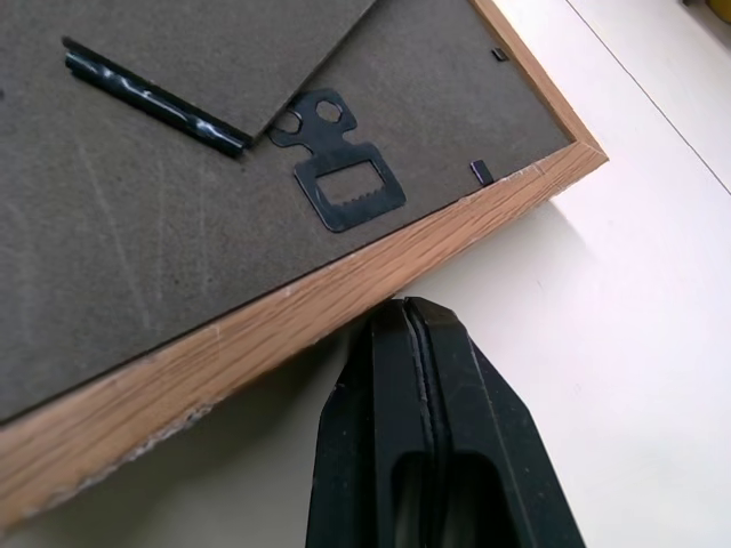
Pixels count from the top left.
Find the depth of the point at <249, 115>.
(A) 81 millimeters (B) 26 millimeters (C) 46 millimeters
A
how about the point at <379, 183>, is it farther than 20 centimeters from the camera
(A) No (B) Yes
A
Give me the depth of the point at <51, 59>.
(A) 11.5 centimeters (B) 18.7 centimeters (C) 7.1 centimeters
C
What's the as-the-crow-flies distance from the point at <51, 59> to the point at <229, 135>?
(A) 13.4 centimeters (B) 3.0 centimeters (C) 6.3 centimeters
B
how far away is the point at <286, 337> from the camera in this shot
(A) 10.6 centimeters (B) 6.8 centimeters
B
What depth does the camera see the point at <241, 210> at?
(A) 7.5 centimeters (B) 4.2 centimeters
A
